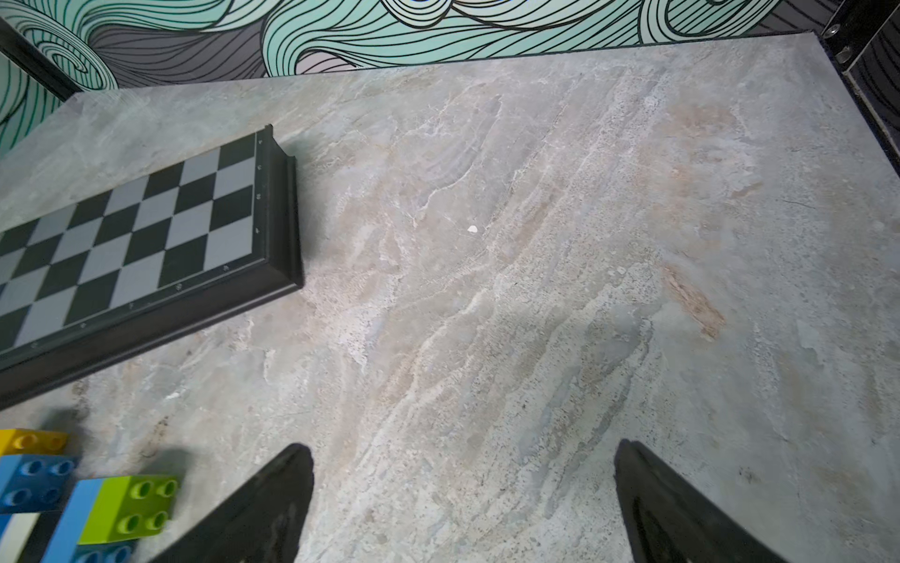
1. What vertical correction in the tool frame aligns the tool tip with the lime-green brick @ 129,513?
About 0.115 m down.
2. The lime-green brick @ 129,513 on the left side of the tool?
yes
